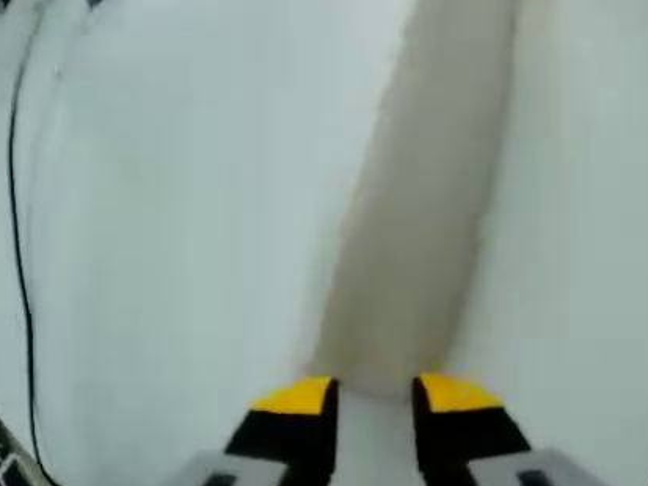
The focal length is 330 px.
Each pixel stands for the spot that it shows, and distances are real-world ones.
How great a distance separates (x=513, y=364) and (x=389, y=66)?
172 mm

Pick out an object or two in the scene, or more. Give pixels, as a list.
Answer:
- case (416, 176)
- cable (13, 176)

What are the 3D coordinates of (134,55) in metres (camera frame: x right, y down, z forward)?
(-0.153, -0.138, 0.191)

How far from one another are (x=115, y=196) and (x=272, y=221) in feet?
0.38

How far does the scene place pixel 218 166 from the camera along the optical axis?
171 millimetres

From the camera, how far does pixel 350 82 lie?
161mm

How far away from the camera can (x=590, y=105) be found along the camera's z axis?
0.446ft

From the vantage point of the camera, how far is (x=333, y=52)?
6.43 inches

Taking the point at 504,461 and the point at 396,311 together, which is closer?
the point at 504,461

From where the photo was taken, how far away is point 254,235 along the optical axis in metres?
0.17

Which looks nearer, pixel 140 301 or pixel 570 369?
pixel 570 369

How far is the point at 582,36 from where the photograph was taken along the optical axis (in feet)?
0.45

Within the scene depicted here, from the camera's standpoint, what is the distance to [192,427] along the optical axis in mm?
169

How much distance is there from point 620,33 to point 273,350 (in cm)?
32.3

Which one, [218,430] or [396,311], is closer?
[396,311]

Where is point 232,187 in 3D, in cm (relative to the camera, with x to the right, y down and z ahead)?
(-4.9, -2.9, 16.9)

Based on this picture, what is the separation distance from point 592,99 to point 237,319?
0.24 metres

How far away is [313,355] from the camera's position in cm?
15.8
